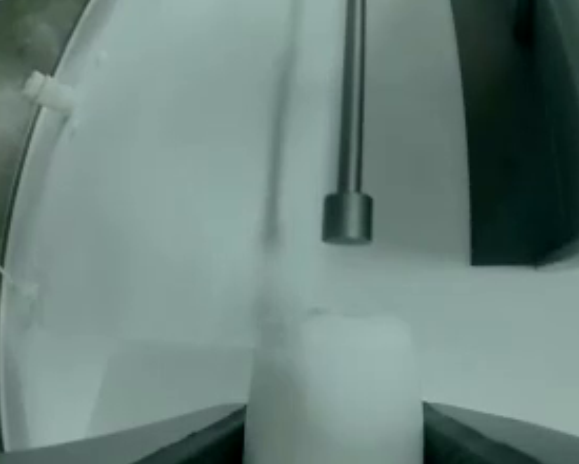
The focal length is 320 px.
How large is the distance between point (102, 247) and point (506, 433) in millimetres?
388

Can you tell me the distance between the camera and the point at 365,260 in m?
0.170

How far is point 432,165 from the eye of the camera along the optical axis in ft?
0.522

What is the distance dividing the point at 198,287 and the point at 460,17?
0.262 m

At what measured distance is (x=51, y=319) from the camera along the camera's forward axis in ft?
1.305

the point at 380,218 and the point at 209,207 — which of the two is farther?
the point at 209,207

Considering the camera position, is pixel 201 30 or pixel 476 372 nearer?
pixel 476 372

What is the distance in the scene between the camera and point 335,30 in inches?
8.84

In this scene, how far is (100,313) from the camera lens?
1.054 feet

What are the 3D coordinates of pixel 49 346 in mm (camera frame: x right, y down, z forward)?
(-343, 154, 392)

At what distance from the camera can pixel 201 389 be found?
22.3 cm

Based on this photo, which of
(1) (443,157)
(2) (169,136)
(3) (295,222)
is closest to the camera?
(1) (443,157)

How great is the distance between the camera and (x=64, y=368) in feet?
1.175

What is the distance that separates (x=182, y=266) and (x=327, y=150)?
0.485 ft

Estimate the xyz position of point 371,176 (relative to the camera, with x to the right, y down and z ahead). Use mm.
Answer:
(46, -32, 178)

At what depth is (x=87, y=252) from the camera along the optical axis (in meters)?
0.362

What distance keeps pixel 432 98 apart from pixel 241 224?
0.152 meters

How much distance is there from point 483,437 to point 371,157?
0.153 meters

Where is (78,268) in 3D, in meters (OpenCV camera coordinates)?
(-0.261, 0.042, 0.368)

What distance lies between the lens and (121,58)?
0.454m

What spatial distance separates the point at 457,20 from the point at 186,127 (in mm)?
244

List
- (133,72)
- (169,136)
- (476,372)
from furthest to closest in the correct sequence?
(133,72)
(169,136)
(476,372)

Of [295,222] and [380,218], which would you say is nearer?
[380,218]
